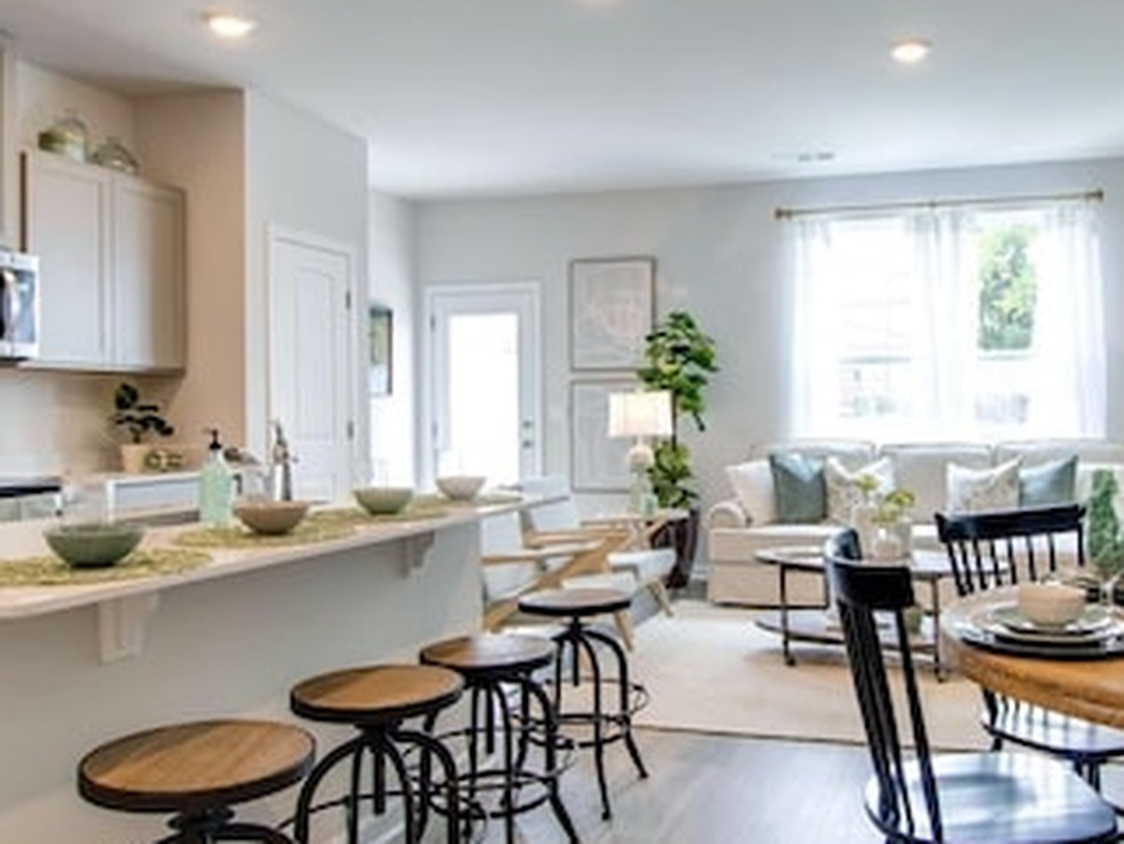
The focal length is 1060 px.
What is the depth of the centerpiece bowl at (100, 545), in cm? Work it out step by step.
Edge pixels: (44, 538), (144, 535)
True span ~ 17.6 cm
Span in pixels = sqrt((144 - 44)**2 + (538 - 535)**2) = 100 px
Depth = focal length * true span / span in pixels = 1060 * 17.6 / 100 = 186.6 cm
